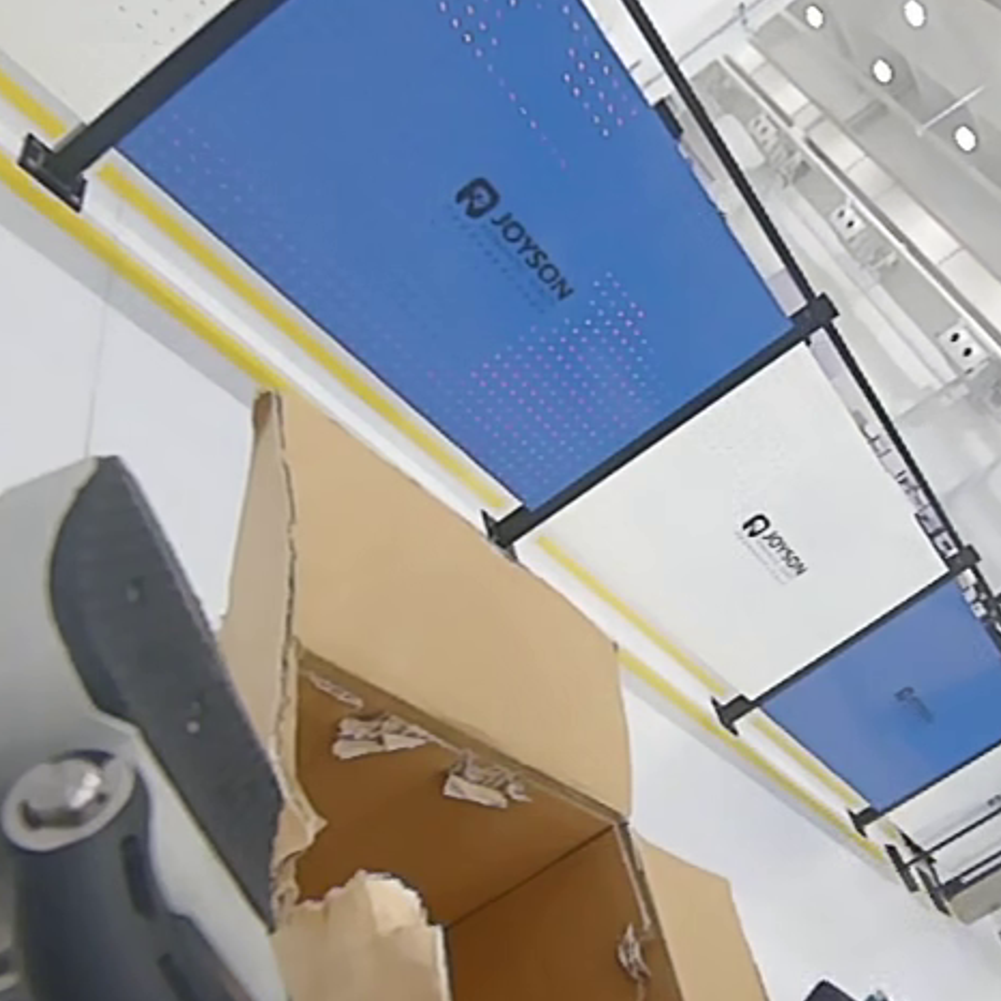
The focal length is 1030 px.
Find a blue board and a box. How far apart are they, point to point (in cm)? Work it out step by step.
Blue board: pixel (432, 155), depth ≈ 223.1 cm
Box: pixel (471, 894), depth ≈ 62.3 cm
Difference in the image plane ≈ 104.6 cm
Depth difference = 223.1 − 62.3 = 160.8 cm
Straight-line distance = √(difference in the image plane² + depth difference²) = √(104.6² + 160.8²) = 191.8 cm
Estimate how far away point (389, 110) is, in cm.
213.8
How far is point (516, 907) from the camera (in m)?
0.62
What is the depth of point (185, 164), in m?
2.09
